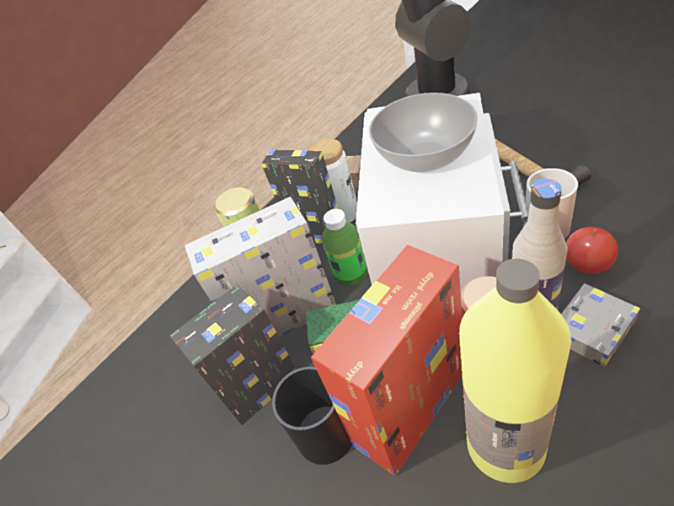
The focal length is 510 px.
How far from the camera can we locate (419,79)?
1.040 metres

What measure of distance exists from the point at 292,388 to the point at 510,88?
0.811 metres

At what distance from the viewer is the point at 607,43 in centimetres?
111.0

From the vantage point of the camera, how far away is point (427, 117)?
0.724 metres

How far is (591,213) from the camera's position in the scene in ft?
2.610

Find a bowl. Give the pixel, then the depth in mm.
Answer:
[424, 131], 727 mm

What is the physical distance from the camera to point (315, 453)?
0.593 m

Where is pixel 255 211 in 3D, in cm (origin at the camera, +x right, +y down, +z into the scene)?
(-13.3, -6.8, 82.3)

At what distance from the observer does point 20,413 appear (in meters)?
1.962

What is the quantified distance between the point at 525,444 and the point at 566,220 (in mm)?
382

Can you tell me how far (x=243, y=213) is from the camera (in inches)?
31.56

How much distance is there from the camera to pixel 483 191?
0.635m

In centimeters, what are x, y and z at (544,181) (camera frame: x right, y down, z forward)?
(22.2, -7.6, 53.9)

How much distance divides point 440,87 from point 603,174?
0.363m

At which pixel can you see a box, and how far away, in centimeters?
[236, 352], 60.1 centimeters

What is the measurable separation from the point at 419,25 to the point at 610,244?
0.524 meters

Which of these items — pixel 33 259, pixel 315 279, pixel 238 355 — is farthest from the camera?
pixel 33 259

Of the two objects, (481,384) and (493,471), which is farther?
(493,471)

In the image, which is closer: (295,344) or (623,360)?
(623,360)
